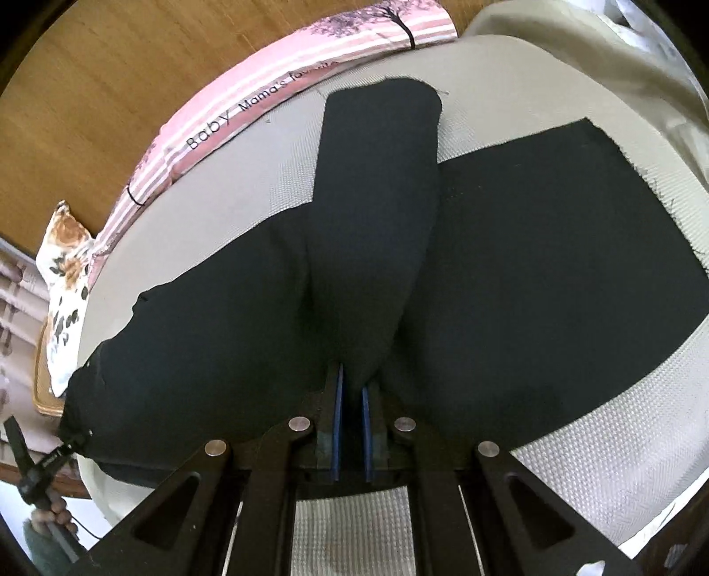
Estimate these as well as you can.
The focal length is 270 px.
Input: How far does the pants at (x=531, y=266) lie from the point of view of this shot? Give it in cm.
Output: Around 12.2 centimeters
